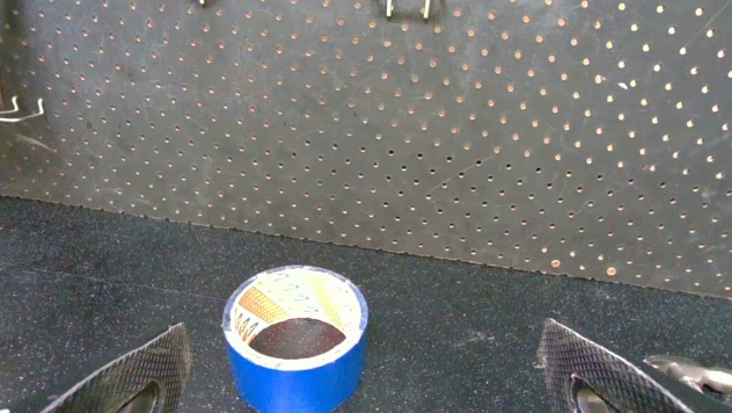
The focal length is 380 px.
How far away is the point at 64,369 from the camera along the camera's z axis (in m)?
0.250

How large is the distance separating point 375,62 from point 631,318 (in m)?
0.310

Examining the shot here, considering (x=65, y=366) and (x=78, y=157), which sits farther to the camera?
(x=78, y=157)

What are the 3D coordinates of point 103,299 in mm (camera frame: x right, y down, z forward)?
(-214, 76, 305)

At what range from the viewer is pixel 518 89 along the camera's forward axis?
303 millimetres

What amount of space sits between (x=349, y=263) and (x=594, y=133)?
0.785 feet

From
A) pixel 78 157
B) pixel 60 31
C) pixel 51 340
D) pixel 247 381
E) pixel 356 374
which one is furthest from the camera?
pixel 78 157

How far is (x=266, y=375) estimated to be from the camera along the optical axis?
0.679 ft

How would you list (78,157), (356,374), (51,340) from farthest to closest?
1. (78,157)
2. (51,340)
3. (356,374)

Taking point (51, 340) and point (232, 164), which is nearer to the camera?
point (51, 340)

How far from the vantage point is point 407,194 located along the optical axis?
356 mm

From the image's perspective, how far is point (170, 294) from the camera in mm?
317

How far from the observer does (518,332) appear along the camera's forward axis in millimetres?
304

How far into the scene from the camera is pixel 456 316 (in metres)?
0.315

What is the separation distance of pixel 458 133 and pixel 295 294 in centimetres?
18.7

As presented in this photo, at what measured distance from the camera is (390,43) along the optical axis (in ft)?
0.996

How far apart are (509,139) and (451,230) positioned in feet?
0.323

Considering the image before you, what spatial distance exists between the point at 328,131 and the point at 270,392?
216 mm

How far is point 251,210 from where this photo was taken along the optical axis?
389 millimetres

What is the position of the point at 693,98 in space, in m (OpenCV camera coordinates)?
(0.248, -0.082, 0.286)

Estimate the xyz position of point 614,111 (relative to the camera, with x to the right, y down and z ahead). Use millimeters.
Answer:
(196, -75, 299)

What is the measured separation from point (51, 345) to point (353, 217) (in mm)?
253

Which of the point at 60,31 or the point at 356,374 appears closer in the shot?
the point at 356,374
